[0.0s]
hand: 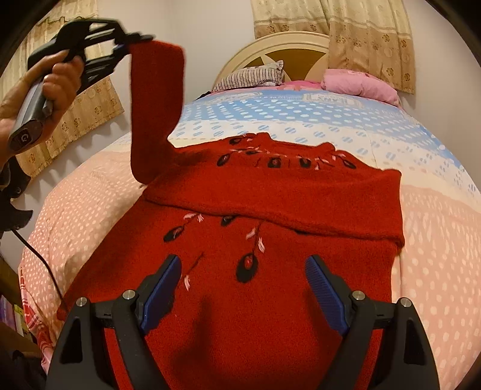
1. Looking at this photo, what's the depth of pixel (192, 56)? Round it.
It's about 1.61 meters away.
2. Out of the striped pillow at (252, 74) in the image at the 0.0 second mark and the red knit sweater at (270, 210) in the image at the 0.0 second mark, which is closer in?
Should be the red knit sweater.
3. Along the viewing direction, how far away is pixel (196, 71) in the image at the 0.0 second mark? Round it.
Around 1.75 meters.
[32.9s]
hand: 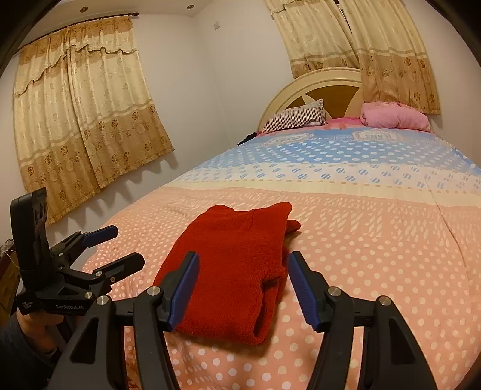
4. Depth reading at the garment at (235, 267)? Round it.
Somewhere near 0.22 meters.
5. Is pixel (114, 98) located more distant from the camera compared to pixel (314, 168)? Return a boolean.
true
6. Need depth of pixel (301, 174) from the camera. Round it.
About 0.56 meters from the camera.
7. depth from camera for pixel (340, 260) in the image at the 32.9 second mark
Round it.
The depth is 0.24 meters.
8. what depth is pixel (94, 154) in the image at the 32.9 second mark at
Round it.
The camera is 1.15 meters from pixel (94, 154) in the image at the 32.9 second mark.
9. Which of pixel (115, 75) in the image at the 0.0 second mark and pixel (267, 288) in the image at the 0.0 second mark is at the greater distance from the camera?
pixel (115, 75) in the image at the 0.0 second mark
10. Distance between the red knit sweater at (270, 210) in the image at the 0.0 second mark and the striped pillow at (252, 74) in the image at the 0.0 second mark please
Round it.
They're about 1.60 meters apart.
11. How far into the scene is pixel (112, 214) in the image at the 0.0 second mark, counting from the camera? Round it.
Around 0.28 meters.
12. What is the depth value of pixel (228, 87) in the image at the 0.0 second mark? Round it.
Depth: 1.42 meters.
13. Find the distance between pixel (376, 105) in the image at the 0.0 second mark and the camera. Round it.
Looks like 0.69 meters.
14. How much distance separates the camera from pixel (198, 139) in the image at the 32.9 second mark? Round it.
It's 2.07 meters away.
